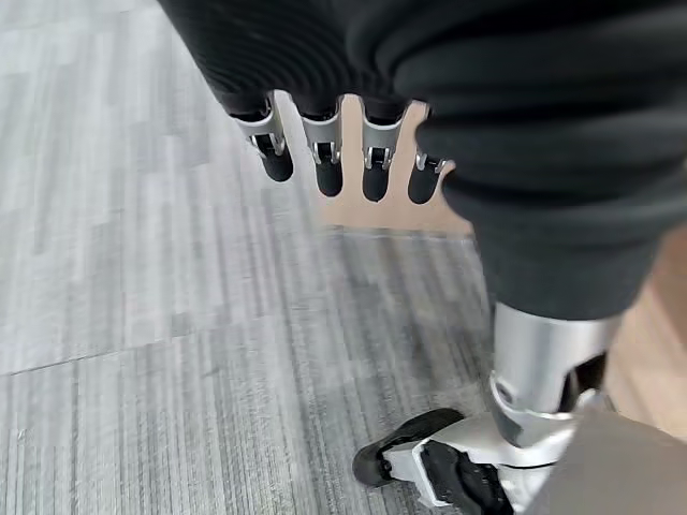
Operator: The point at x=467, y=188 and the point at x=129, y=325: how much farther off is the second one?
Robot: 51.7 cm
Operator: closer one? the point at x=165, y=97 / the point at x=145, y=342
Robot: the point at x=145, y=342
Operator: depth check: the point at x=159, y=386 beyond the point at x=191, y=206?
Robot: no
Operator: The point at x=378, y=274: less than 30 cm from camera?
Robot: no
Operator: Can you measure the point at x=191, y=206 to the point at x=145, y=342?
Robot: 26.9 cm
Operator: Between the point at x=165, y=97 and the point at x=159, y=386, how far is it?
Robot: 64.1 cm
